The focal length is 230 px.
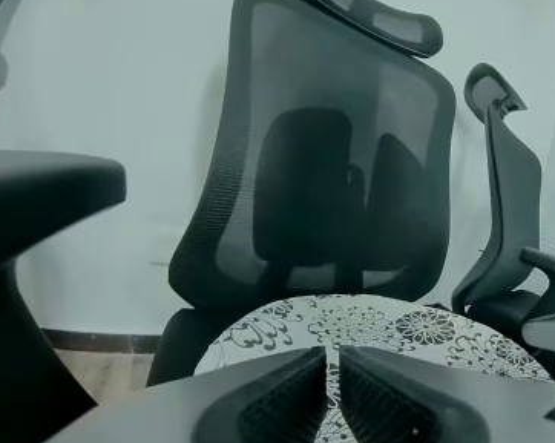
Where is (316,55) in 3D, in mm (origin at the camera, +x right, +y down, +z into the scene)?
(53, -280, 344)

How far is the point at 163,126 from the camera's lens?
0.48 m

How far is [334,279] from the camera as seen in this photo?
360 millimetres

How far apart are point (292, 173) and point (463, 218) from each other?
98.4 cm

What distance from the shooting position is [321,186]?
0.33 m

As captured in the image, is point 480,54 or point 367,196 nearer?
point 367,196

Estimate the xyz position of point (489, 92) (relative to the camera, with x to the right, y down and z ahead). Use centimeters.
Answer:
(71.5, -48.2, 54.6)

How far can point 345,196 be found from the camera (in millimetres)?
340

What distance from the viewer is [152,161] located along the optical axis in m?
0.50

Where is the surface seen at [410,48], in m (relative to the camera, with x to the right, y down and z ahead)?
(0.271, -0.396, 0.394)

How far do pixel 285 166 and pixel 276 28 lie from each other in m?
0.25

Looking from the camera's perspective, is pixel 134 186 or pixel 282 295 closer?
pixel 282 295

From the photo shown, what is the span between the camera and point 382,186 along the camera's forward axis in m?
0.35

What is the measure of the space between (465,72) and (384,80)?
0.65m

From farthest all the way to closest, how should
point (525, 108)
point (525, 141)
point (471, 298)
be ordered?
point (525, 141), point (525, 108), point (471, 298)

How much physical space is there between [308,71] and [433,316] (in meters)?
0.44

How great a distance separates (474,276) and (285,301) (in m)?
0.53

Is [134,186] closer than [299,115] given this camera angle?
No

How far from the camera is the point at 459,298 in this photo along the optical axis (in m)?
0.49

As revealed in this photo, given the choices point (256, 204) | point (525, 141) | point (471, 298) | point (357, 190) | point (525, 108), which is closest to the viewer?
point (256, 204)

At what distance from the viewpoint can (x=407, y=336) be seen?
25.4 centimetres

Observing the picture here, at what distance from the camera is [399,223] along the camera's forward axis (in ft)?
1.19

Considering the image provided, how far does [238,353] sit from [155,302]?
1.658 ft
